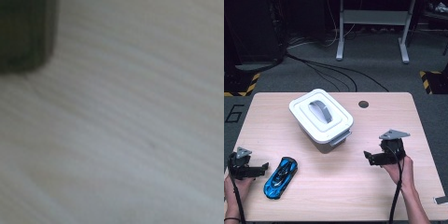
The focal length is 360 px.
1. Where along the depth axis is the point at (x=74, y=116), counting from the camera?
23.4 centimeters.
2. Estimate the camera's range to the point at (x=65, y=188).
20.4 centimeters.
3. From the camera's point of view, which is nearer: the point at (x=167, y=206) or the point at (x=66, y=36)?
The point at (x=167, y=206).
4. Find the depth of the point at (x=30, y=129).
22.4 centimeters.
